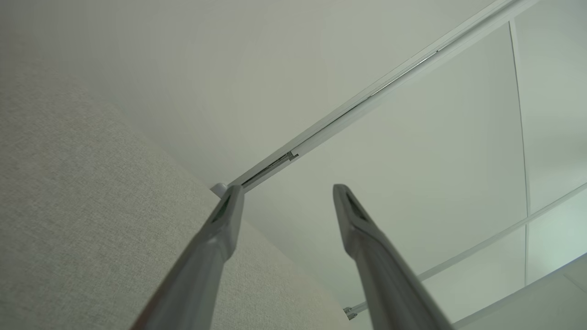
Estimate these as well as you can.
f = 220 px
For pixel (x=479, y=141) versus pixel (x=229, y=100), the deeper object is pixel (x=479, y=141).
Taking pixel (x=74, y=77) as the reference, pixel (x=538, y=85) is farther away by four hundred forty-six millimetres.
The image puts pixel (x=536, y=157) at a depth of nine hundred nine millimetres.
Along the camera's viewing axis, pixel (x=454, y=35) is six hundred forty-four millimetres out.
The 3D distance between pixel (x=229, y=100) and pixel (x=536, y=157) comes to one thousand two hundred fifty millimetres.
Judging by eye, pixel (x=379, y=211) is nine hundred forty-three millimetres from the camera.
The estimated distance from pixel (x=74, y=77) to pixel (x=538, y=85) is one thousand two hundred seventy-one millimetres.
